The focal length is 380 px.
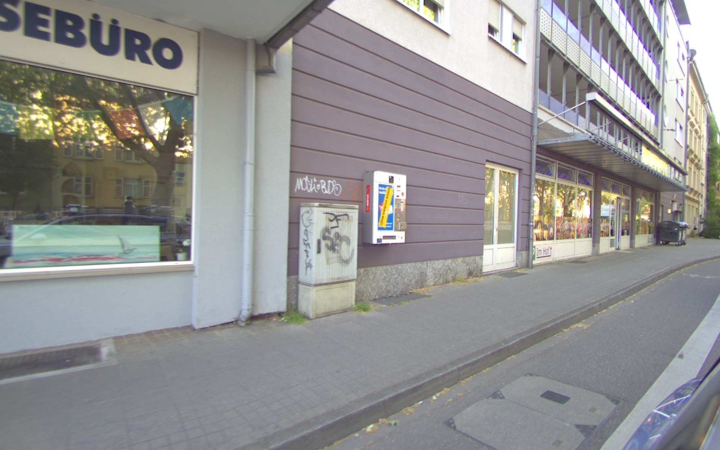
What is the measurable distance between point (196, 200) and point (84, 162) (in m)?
5.59

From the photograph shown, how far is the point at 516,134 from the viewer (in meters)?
9.30

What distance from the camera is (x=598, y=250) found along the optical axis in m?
14.5

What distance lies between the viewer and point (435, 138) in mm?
7003

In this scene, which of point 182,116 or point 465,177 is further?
point 465,177

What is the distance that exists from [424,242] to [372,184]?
5.87 feet

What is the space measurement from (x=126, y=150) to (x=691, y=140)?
42.7 metres

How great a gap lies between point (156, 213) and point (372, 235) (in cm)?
281

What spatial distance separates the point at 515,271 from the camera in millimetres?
9103

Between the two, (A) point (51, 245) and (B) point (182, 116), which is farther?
(B) point (182, 116)

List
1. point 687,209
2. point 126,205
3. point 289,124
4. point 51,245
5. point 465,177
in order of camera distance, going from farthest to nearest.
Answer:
1. point 687,209
2. point 126,205
3. point 465,177
4. point 289,124
5. point 51,245

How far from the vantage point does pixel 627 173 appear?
1635 centimetres

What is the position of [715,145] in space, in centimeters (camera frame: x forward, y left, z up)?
(4651, -4269, 921)

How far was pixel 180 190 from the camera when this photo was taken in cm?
413

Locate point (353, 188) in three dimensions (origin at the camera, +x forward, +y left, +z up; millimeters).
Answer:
(5571, 93, 512)

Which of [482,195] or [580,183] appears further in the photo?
[580,183]

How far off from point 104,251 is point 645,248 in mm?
20956

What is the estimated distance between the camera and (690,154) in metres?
33.3

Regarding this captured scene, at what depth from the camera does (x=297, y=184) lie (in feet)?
16.0

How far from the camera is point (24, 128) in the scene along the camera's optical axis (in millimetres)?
3433

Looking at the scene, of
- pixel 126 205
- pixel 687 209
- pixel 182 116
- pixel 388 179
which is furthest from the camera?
pixel 687 209

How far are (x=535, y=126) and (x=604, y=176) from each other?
7.60m

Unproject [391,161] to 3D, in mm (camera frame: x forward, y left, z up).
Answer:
(6125, -495, 978)
